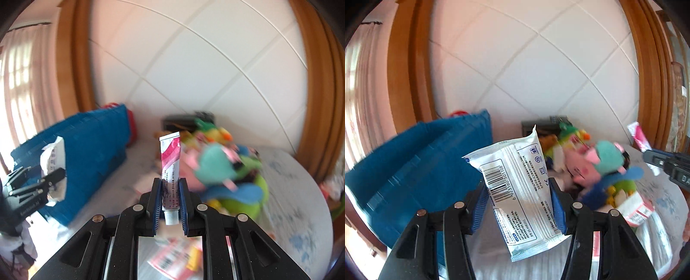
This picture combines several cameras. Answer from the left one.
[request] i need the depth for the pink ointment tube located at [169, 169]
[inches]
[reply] approximately 4.9 inches
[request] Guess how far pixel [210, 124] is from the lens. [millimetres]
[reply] approximately 570 millimetres
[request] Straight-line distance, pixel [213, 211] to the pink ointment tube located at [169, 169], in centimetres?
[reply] approximately 6.4 centimetres
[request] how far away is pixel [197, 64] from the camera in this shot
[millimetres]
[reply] approximately 606 millimetres
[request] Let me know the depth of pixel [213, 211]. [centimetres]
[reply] approximately 6.8 centimetres
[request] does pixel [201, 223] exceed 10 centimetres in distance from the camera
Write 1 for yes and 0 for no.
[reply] 0
